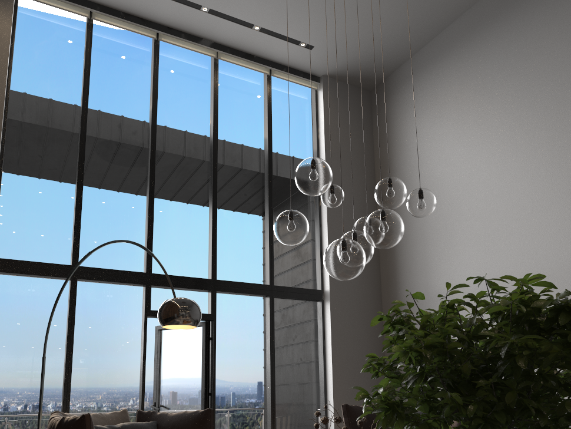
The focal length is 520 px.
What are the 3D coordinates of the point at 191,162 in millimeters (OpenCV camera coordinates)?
(-1293, -688, 7264)

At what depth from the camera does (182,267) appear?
671cm

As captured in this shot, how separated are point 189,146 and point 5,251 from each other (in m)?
2.74

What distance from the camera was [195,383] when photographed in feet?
21.1

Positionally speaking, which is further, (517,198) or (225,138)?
(225,138)

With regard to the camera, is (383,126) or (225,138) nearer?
(225,138)

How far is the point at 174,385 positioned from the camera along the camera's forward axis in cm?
656

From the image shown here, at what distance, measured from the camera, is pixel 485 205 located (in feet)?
21.0

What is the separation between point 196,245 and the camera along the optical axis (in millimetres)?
6909

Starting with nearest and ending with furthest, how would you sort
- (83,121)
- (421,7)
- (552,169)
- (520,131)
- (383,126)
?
(552,169) → (520,131) → (83,121) → (421,7) → (383,126)

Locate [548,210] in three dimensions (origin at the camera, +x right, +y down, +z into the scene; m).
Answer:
(2.84, -0.04, 5.62)

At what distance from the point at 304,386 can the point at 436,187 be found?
3.32m

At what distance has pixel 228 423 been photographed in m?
6.32

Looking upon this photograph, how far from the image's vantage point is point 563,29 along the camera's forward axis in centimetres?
594

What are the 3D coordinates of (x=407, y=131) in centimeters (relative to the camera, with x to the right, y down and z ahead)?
(182, -121, 798)

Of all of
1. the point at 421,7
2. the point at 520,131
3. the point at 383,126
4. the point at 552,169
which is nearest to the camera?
the point at 552,169

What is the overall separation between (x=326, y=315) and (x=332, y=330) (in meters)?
0.26

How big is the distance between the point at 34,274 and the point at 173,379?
7.14 feet

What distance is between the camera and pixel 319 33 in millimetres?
7705

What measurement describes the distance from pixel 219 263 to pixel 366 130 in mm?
3439

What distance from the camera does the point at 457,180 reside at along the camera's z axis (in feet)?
22.6

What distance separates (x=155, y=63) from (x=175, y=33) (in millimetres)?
540

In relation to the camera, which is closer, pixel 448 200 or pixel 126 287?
pixel 126 287
